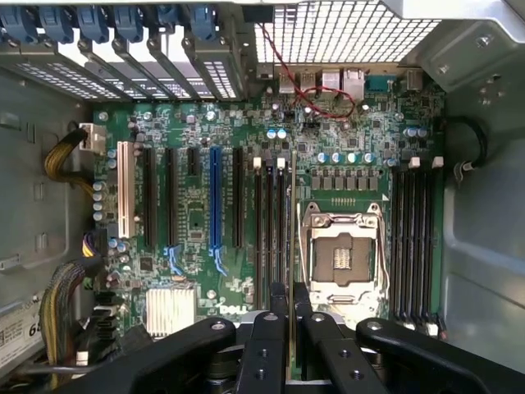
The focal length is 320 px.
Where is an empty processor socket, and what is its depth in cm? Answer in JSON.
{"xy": [340, 254], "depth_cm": 29.5}
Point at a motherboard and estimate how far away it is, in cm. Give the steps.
Position in the image: (197, 222)
Edge pixels: (93, 216), (441, 197)
Apparent span = sqrt((441 - 93)**2 + (216 - 197)**2) = 349 px
Physical span ~ 31.6 cm
Depth = focal length * physical span / apparent span = 320 * 31.6 / 349 = 29.0 cm
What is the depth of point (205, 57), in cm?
19.1
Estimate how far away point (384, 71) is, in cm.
26.9
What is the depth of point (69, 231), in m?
0.275
